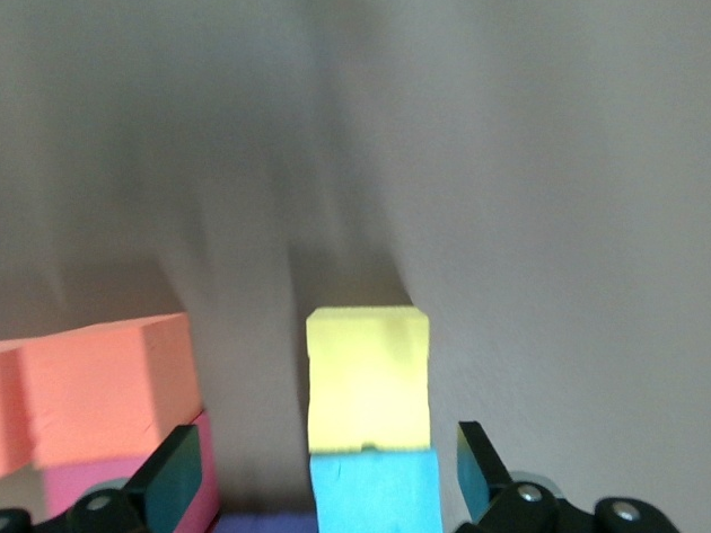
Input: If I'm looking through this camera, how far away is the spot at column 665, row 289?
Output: about 25.5 cm
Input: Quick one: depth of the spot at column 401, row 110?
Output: about 25.7 cm
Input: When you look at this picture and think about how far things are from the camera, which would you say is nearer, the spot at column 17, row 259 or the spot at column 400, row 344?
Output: the spot at column 400, row 344
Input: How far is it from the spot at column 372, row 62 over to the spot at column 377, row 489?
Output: about 23.1 cm
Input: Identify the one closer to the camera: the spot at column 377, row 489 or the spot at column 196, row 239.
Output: the spot at column 377, row 489
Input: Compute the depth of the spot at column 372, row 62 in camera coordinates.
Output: about 25.7 cm
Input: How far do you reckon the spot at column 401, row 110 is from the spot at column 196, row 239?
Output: about 14.3 cm
